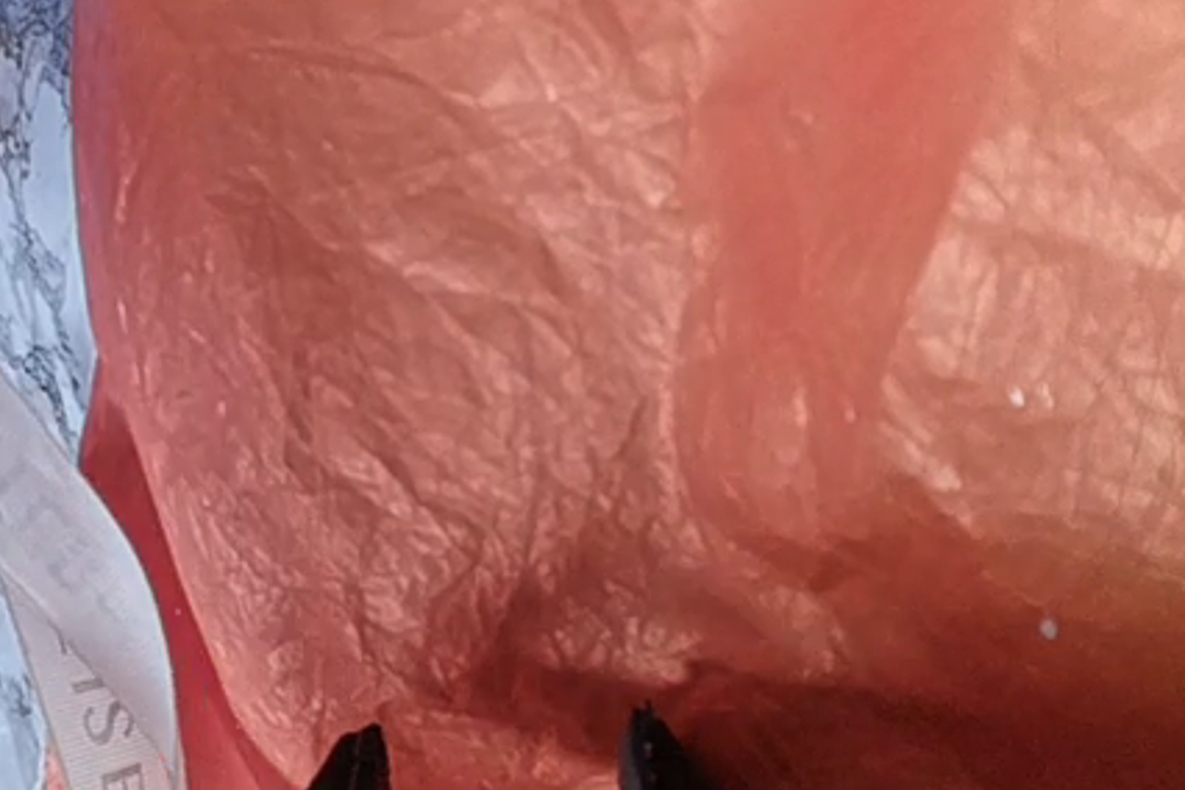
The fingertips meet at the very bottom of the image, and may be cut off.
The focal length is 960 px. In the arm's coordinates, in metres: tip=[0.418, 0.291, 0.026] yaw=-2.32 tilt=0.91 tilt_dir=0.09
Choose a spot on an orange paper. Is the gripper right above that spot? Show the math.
Orange paper: pixel (741, 126)
Spot straight below the gripper: (526, 762)
Error right in the image ≈ 0.027 m
Error up in the image ≈ 0.065 m
Image right, in the arm's axes = (cos(yaw), sin(yaw)) = (cos(-2.32), sin(-2.32)) = (-0.681, -0.732)
Image up, in the arm's axes = (-sin(yaw), cos(yaw)) = (0.732, -0.681)
Move = error right · image right + error up · image up = 0.027 · (-0.681, -0.732) + 0.065 · (0.732, -0.681) = (0.029, -0.064) m
Target = tip + move = (0.418, 0.291) + (0.029, -0.064) = (0.447, 0.227) m
Distance to move = √(0.029² + (-0.064)²) = 0.070 m
Lined up (within 0.02 m)? 0.070 ≥ 0.02, so no
